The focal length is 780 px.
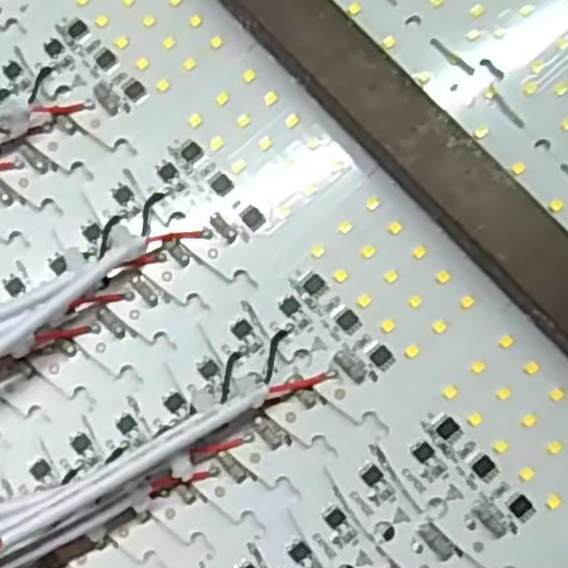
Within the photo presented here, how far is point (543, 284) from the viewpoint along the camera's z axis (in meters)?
0.21

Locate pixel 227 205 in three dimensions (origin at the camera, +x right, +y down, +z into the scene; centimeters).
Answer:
(-1.6, -2.1, 21.4)

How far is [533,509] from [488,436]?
0.067 feet

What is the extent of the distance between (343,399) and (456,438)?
30 millimetres

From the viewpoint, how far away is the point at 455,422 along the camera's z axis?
20.7cm

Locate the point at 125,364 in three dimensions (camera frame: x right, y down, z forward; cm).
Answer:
(-4.3, 2.2, 21.1)

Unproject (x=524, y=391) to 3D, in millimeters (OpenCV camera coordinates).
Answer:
(61, 28, 210)

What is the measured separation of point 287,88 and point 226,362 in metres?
0.08

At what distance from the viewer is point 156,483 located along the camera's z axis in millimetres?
202

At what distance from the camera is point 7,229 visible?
0.22 meters

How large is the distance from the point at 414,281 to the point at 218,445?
2.67 inches

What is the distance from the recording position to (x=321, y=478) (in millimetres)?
206

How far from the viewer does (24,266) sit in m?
0.21

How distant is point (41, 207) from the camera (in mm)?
216

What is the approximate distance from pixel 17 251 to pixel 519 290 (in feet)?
0.44

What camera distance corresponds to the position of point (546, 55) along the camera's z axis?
0.23m

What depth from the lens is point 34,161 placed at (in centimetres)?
21.6
